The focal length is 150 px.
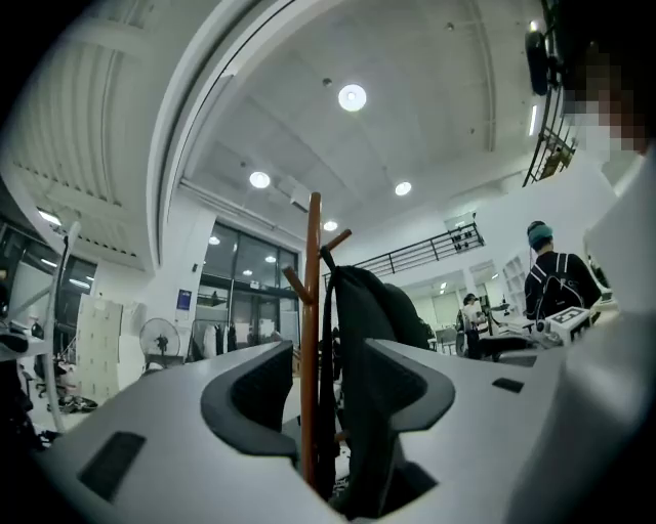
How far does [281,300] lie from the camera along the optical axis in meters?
5.407

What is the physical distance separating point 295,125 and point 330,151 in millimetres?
1265

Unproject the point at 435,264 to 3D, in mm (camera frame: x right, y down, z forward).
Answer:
(3443, 31, 4429)

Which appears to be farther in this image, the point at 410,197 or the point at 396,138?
the point at 410,197

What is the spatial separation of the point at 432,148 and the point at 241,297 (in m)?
7.538

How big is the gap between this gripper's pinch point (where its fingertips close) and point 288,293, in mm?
5858

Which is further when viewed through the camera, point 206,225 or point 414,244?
point 414,244

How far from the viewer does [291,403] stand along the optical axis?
1017 millimetres

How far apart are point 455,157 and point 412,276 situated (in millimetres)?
4502

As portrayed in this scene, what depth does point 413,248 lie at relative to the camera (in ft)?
16.559

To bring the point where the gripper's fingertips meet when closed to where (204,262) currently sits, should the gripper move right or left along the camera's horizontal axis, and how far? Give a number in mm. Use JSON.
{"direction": "left", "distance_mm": 3436}

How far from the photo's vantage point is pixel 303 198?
456.0cm

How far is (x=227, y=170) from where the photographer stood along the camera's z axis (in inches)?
151.87

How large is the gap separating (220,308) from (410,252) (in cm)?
610.0

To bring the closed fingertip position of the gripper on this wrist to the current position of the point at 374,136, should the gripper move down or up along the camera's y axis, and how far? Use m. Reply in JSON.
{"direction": "up", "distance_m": 3.670}

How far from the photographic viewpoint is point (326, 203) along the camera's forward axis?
19.091ft

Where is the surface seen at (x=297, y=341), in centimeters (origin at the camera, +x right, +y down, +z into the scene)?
(-111.6, 288.4, 534.4)

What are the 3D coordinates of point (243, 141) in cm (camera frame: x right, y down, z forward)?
(-226.8, -328.5, 323.5)

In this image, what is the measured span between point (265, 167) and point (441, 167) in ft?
19.473

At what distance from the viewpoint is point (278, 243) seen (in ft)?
18.632

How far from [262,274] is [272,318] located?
1534mm

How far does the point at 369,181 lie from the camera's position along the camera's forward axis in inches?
199.39

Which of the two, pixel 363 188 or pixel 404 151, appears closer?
pixel 404 151

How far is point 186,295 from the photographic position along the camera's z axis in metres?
2.858

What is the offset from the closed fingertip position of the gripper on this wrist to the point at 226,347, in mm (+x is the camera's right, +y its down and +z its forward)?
(-2377, 1904, 2869)
